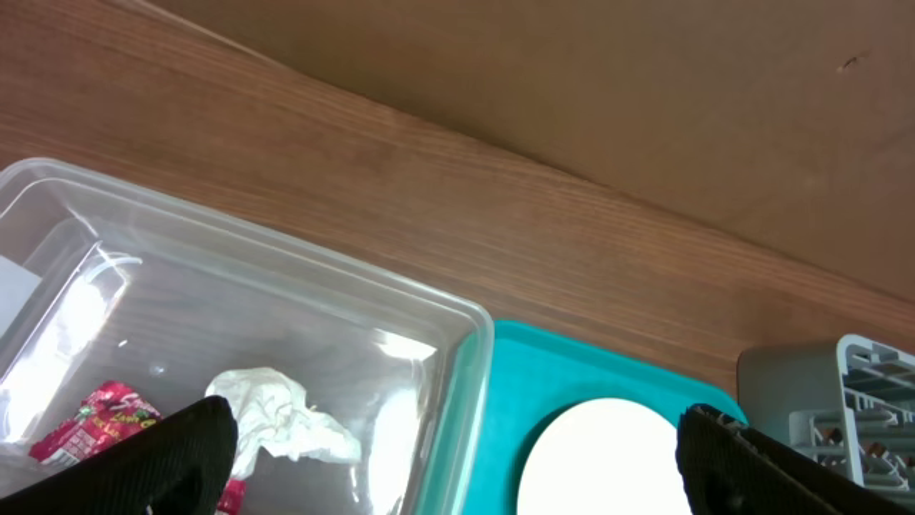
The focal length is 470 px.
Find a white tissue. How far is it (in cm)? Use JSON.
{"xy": [296, 431], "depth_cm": 31.9}
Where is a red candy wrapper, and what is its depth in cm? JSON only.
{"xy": [116, 414], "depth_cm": 30.4}
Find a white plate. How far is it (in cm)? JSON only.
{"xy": [602, 459], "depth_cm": 41.2}
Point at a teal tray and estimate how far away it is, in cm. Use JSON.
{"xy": [554, 372], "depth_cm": 43.1}
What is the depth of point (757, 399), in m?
0.459
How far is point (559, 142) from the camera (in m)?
0.487
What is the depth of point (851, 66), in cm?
33.8
